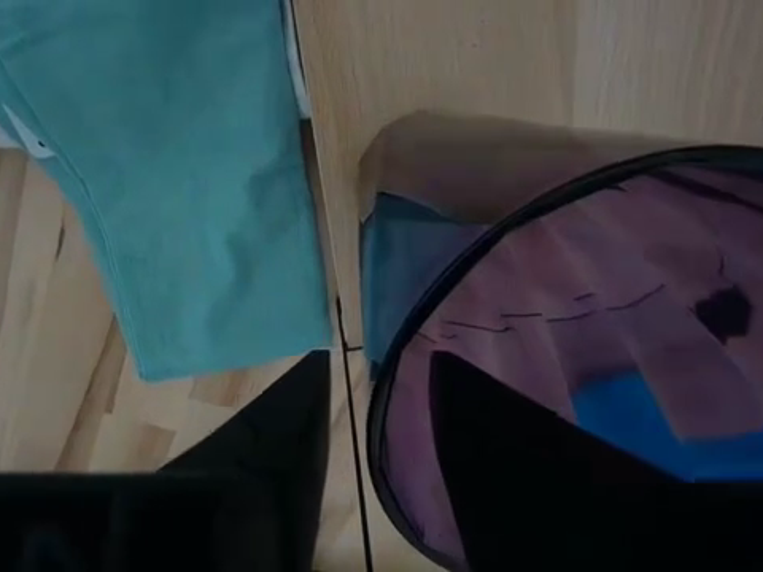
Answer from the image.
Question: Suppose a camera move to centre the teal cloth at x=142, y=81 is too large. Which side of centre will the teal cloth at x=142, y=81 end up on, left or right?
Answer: right

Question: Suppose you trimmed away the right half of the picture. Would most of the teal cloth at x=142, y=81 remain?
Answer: yes

